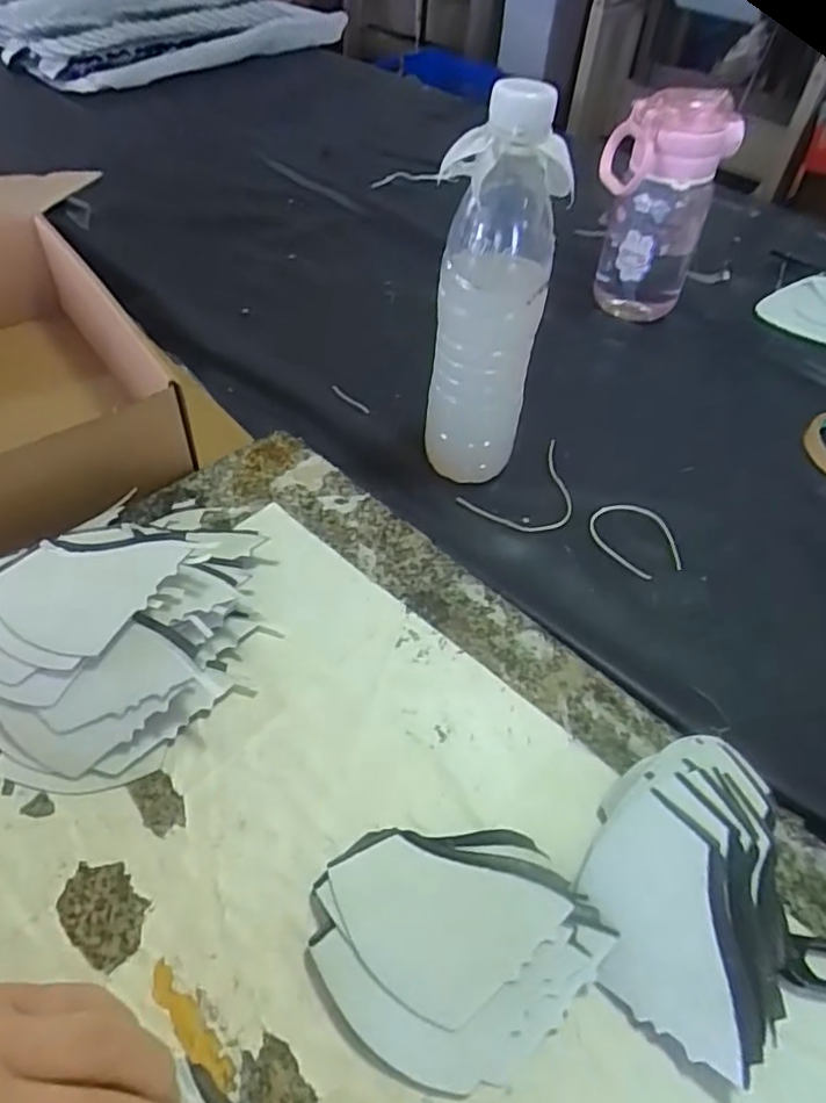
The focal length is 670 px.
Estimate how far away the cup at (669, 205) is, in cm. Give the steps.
Opposite edges: (697, 88), (606, 313)
Physical size ≈ 22.5 cm
Size in pixels = sqrt((697 - 606)^2 + (313 - 88)^2) = 243 px
Depth = focal length * physical size / size in pixels = 670 * 22.5 / 243 = 62.0 cm
